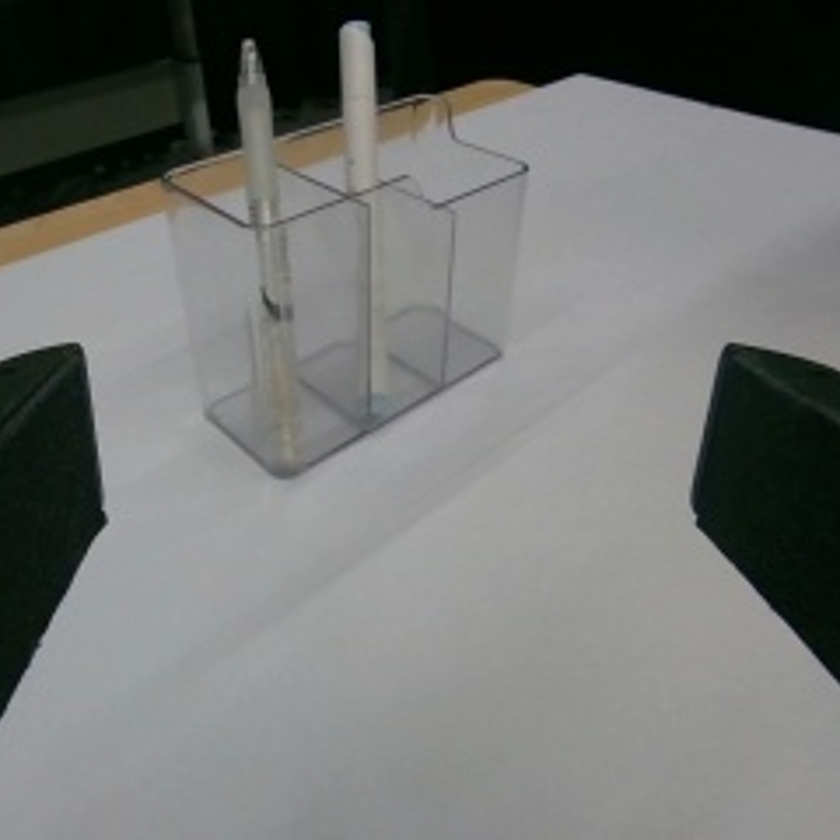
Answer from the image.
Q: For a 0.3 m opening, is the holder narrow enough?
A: Yep.
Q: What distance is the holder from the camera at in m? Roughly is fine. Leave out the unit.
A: 0.27
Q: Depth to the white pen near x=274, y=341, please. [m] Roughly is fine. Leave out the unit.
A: 0.25
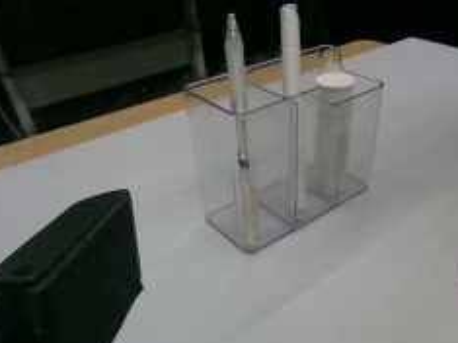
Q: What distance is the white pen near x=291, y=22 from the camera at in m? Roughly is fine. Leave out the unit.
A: 0.28
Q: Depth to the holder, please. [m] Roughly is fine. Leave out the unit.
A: 0.27
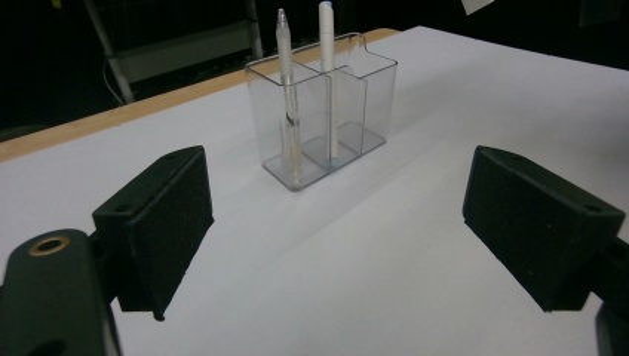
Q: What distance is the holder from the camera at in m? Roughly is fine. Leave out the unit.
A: 0.26
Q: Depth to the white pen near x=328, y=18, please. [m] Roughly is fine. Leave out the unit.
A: 0.28
